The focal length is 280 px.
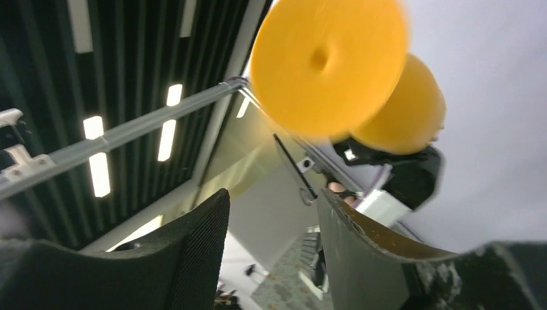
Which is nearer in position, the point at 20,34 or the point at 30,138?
the point at 30,138

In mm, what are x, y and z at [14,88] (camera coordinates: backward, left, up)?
(-1550, 1430, 370)

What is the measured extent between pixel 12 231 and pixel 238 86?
276.7 centimetres

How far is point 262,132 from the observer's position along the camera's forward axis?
334.5cm

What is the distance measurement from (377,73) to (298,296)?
225.7 centimetres

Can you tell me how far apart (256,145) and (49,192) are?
2093 millimetres

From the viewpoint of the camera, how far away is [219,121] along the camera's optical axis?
11.774 ft

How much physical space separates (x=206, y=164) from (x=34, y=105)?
2.60 metres

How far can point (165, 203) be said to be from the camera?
4.18 meters

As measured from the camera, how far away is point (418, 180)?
1.200 ft

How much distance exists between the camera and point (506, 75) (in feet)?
1.71

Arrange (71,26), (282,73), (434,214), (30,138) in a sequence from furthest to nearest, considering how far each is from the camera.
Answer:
(71,26)
(434,214)
(30,138)
(282,73)

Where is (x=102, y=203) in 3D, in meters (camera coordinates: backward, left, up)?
(-3.132, 1.919, -0.547)

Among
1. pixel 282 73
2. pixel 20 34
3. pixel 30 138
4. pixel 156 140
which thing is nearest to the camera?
pixel 282 73

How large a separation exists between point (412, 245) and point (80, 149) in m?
0.68

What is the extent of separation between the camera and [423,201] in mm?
375

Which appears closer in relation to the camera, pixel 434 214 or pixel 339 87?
pixel 339 87

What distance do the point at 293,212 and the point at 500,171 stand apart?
7.002 feet

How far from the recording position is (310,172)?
0.89 metres

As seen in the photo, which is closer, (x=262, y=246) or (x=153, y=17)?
(x=153, y=17)

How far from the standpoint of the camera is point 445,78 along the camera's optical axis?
583 mm

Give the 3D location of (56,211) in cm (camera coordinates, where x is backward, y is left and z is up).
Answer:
(-266.5, 207.2, -54.1)

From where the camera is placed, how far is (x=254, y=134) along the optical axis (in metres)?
3.44
